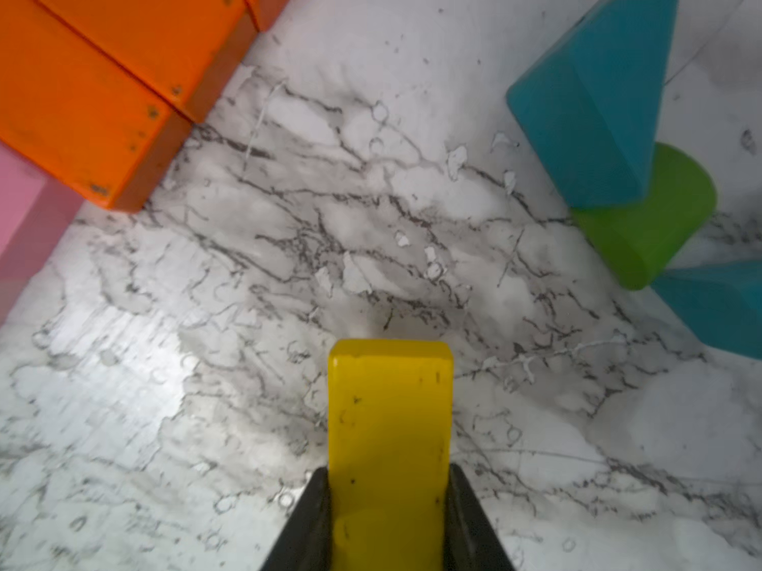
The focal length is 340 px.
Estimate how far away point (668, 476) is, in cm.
13.6
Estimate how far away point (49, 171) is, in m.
0.080
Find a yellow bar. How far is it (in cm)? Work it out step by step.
Position in the image: (390, 379)
Opposite edges: (329, 474), (447, 474)
Size in the image = 447 - 329 = 118 px
True size ≈ 2.7 cm
Depth = focal length × true size / size in the image = 340 × 2.7 / 118 = 7.8 cm
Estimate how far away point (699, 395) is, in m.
0.132
